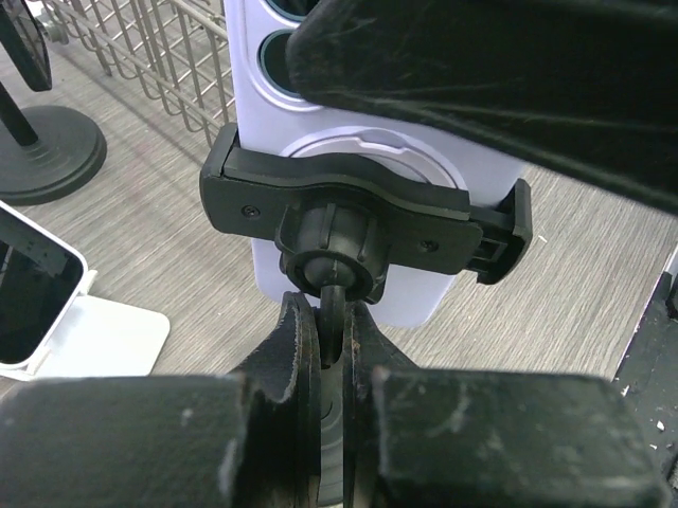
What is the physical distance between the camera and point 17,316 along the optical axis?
0.222 meters

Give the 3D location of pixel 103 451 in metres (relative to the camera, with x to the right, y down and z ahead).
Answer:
(-0.018, 0.014, 0.031)

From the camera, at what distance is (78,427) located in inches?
1.24

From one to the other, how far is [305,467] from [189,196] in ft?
1.103

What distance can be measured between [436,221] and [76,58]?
51.0 cm

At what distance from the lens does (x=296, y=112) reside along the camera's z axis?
106mm

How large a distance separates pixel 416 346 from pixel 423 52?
0.263 m

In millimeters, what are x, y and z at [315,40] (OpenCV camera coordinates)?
(-4, -38, 72)

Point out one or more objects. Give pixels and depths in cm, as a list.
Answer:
- lavender phone (415, 298): 15.5 cm

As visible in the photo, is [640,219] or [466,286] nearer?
[466,286]

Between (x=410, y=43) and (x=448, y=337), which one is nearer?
(x=410, y=43)

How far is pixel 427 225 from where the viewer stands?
114 millimetres

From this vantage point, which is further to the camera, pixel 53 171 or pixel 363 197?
pixel 53 171

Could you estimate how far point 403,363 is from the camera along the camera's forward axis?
0.087 metres

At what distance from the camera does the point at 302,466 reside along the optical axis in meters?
0.064

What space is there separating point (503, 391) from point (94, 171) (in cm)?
41.5

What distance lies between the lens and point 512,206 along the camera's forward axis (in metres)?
0.116

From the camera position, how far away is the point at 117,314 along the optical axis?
294mm
